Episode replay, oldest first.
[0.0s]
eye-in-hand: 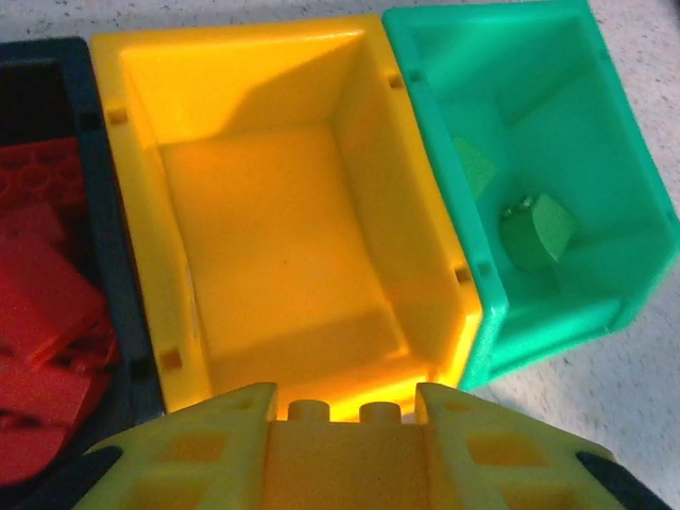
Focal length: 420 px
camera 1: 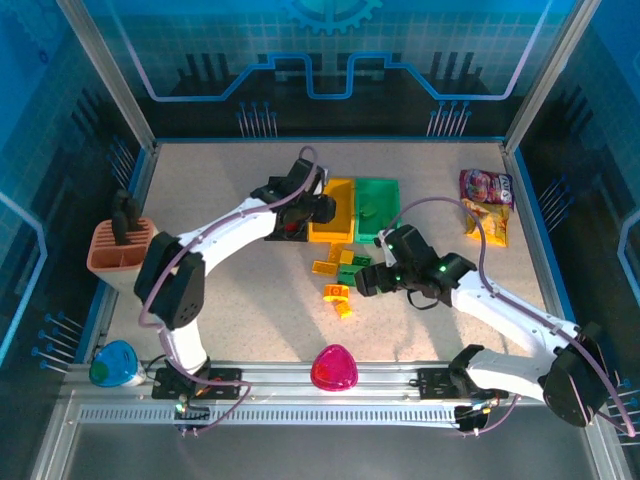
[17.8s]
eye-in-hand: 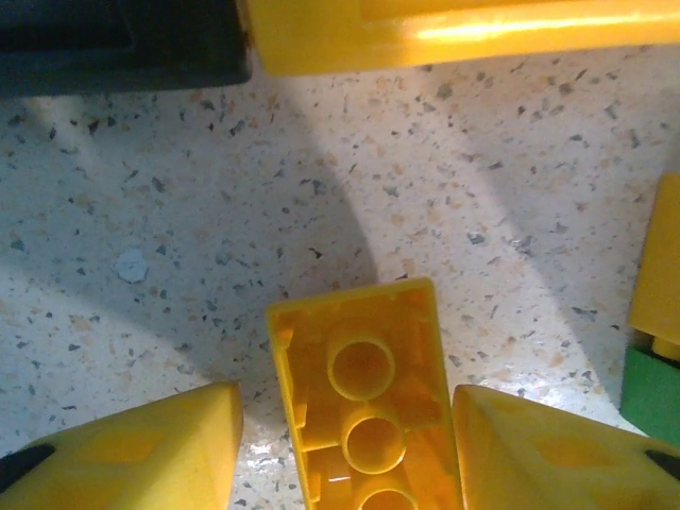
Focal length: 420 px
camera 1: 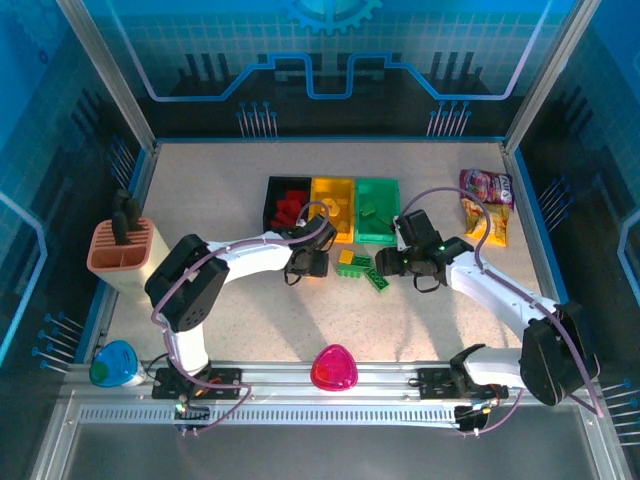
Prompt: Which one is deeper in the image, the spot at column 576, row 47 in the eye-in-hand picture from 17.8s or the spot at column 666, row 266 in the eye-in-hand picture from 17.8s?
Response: the spot at column 666, row 266 in the eye-in-hand picture from 17.8s

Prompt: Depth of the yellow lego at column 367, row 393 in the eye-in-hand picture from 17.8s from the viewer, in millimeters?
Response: ~82 mm

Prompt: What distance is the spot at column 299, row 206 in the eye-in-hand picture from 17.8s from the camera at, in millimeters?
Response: ~97 mm

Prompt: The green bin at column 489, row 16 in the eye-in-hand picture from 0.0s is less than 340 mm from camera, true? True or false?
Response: true

